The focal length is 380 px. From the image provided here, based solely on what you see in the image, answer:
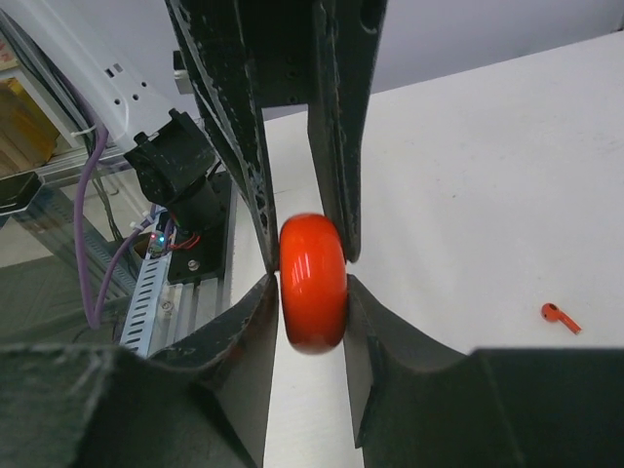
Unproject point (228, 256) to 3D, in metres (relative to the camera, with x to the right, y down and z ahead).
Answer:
(-0.103, 0.025, 0.463)

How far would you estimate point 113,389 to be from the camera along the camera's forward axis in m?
0.03

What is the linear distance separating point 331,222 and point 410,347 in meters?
0.06

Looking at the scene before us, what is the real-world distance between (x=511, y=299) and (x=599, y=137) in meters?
0.27

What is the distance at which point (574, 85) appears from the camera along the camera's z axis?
1.783 feet

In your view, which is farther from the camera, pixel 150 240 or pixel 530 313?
pixel 150 240

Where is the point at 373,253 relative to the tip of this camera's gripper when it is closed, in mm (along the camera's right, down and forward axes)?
(67, 1, 263)

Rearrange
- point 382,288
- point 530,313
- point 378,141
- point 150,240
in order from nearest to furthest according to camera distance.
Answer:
point 530,313 < point 382,288 < point 150,240 < point 378,141

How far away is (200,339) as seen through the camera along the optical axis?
0.275 ft

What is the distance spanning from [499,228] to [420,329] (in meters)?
0.15

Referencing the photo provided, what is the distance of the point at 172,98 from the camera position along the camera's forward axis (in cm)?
70.1

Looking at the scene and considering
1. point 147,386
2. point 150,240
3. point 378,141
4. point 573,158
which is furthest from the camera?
point 378,141

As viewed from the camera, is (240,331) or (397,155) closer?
(240,331)

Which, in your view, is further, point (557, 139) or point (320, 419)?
point (557, 139)

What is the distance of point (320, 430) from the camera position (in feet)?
0.99

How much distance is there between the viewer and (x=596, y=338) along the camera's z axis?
304 millimetres

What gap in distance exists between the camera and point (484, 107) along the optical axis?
553 mm

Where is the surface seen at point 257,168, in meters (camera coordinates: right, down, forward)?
(-0.017, -0.022, 0.119)

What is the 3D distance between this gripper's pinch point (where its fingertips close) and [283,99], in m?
0.08

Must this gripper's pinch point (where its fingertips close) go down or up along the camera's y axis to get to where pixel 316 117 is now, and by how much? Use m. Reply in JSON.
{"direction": "up", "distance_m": 0.061}

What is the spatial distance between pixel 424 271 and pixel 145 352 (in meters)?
0.30

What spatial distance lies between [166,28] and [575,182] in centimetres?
63.7

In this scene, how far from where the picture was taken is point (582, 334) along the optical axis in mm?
308

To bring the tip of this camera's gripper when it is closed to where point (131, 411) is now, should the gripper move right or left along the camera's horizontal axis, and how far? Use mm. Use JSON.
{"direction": "left", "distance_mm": 16}

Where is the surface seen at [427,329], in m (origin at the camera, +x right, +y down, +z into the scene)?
(0.103, 0.083, 0.341)

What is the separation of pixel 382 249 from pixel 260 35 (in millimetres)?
306

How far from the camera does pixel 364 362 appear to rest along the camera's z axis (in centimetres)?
8.8
